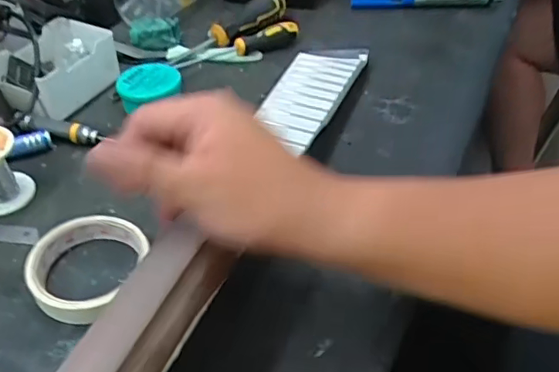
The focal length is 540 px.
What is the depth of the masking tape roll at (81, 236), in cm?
40.5
